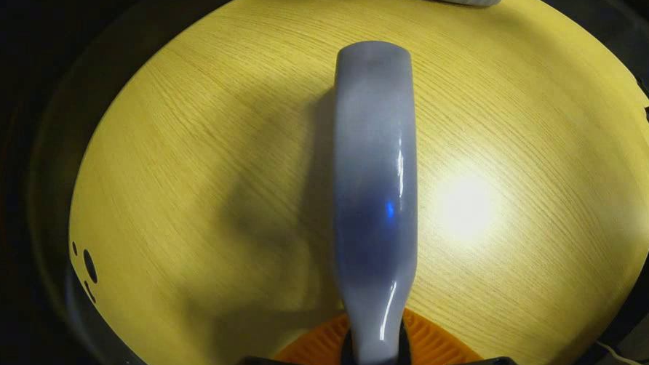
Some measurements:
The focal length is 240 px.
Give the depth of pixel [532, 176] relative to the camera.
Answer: The distance between the lens and pixel [532, 176] is 12.8 cm.
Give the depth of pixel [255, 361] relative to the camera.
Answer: The distance between the lens and pixel [255, 361] is 6.6 cm.
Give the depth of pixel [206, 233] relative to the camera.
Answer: The distance between the lens and pixel [206, 233] is 16.7 cm.
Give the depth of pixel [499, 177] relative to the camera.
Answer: The distance between the lens and pixel [499, 177] is 13.4 cm.
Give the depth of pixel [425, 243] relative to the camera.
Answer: The distance between the lens and pixel [425, 243] is 13.9 cm.
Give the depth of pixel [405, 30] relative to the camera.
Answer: The distance between the lens and pixel [405, 30] is 15.4 cm.
